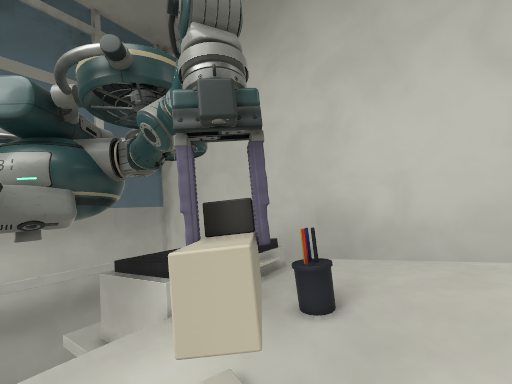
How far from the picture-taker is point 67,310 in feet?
6.041

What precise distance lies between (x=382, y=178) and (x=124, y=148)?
1.271 metres

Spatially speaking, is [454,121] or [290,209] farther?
[290,209]

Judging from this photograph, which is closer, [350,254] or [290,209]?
[350,254]

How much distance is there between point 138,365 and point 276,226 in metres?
1.386

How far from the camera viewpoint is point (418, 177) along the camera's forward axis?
1216 mm

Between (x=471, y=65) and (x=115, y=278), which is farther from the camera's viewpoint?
(x=471, y=65)

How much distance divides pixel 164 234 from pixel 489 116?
2687 millimetres

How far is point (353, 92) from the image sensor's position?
142.4 centimetres

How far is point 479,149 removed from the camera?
107.9 centimetres

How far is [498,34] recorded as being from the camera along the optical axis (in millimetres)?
1051

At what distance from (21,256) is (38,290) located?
0.278 meters

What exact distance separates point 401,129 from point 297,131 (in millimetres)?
629

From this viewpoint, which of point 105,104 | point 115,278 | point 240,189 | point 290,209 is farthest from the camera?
point 240,189

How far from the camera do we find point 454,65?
1.141 metres

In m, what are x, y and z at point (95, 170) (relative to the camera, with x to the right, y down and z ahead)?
(-0.372, -0.050, 0.545)

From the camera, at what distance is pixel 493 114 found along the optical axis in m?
1.054

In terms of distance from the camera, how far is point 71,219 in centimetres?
49.5

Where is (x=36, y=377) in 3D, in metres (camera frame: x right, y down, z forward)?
(-0.361, 0.305, 0.386)

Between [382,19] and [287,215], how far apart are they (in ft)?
4.257

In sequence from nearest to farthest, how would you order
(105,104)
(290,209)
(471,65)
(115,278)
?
(105,104), (115,278), (471,65), (290,209)

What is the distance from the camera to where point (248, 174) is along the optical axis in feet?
6.249

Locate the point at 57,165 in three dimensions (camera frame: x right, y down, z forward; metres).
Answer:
(-0.415, -0.055, 0.492)
